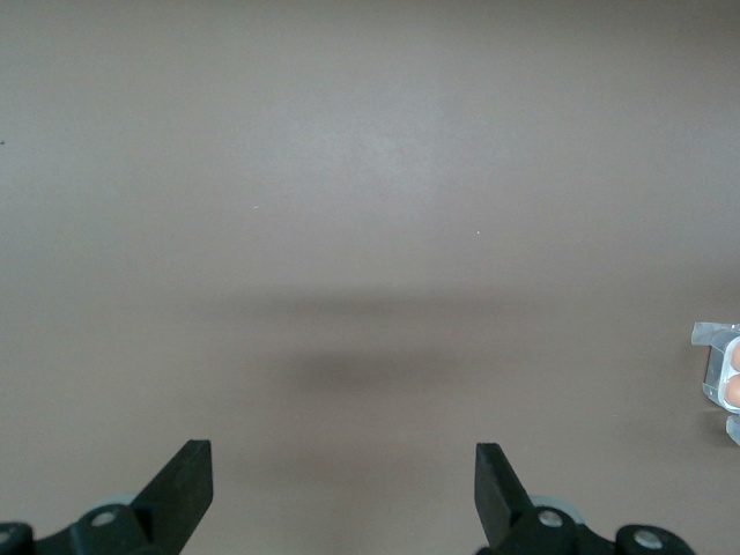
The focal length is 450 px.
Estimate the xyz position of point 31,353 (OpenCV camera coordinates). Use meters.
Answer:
(-0.446, 0.092, 0.579)

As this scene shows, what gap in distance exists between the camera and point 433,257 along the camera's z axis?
55.7 centimetres

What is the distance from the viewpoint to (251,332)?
0.574 m

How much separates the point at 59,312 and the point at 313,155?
38.4 centimetres

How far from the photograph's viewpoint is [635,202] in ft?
1.791

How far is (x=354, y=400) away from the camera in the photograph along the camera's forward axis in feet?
1.932

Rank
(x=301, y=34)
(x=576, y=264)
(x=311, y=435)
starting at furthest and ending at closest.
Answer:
1. (x=311, y=435)
2. (x=576, y=264)
3. (x=301, y=34)

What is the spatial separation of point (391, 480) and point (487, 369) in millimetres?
201

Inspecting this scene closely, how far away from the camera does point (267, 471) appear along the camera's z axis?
60.7cm

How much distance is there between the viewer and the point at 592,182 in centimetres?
54.1

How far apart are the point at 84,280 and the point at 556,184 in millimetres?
599

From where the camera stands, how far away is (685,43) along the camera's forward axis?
1.690 feet

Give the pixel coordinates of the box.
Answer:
(724, 377)

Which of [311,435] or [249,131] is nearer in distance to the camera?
[249,131]

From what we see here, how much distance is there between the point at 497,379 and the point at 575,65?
39.3cm

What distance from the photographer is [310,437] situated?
598mm

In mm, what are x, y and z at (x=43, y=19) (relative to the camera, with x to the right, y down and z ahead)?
(-379, -302, 511)

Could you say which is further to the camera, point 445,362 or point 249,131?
point 445,362
